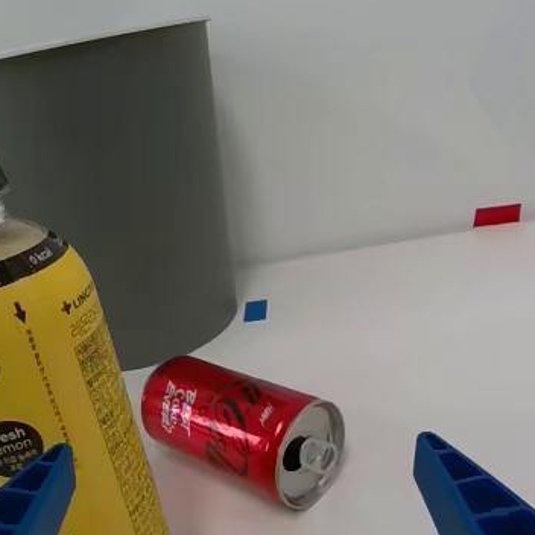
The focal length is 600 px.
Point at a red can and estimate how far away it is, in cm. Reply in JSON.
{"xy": [243, 429], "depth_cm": 28.3}
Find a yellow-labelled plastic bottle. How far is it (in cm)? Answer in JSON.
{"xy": [28, 403], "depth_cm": 16.8}
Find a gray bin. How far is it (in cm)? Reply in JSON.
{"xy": [128, 192], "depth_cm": 39.2}
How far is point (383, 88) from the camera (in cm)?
53.1
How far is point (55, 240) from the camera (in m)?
0.181
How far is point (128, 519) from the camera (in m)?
0.201
